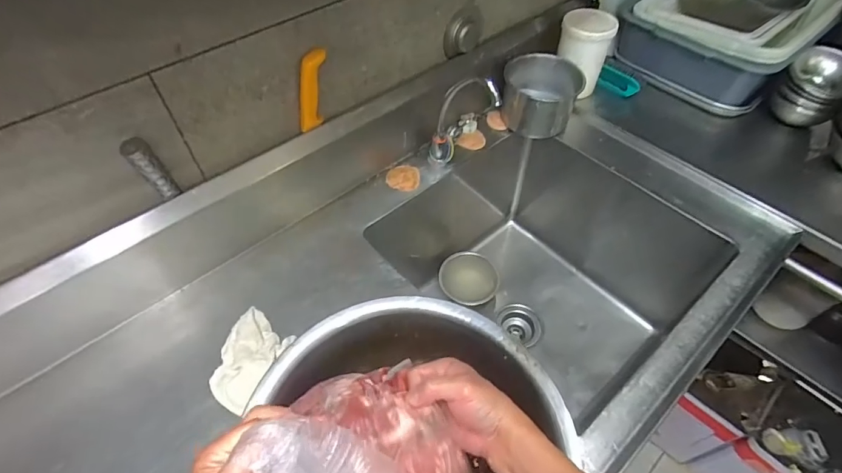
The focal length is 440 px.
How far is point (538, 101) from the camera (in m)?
0.963
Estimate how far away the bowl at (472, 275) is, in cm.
118.0
